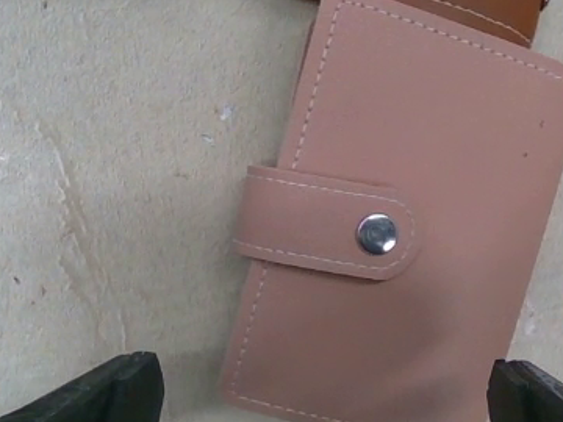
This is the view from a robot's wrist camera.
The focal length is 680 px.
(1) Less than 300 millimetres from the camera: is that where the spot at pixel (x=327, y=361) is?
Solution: Yes
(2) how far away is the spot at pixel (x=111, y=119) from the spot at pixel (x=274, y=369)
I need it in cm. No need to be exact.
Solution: I get 7 centimetres.
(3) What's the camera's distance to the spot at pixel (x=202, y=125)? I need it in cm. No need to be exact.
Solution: 18 centimetres, roughly.
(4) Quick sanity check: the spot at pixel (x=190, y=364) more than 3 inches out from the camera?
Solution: Yes
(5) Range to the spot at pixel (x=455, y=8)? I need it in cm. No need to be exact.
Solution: Roughly 16 centimetres from the viewpoint.
